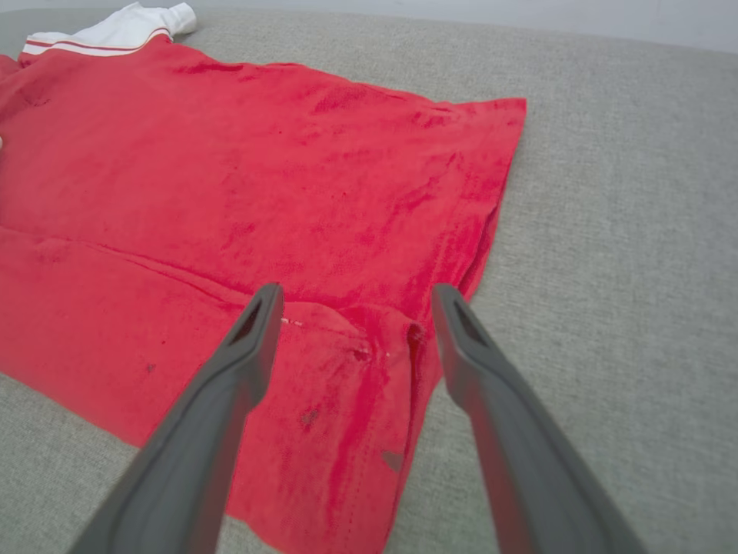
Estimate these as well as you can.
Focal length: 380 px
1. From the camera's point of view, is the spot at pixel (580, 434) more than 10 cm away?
yes
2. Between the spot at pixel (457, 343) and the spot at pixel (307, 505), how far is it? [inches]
About 4 in apart.
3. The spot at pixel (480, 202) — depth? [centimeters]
Close to 19 cm.
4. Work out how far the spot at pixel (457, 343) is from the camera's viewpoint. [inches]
About 3 in from the camera.
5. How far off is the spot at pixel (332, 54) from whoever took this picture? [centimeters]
That's 28 cm.
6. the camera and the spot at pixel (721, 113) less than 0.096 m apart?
no
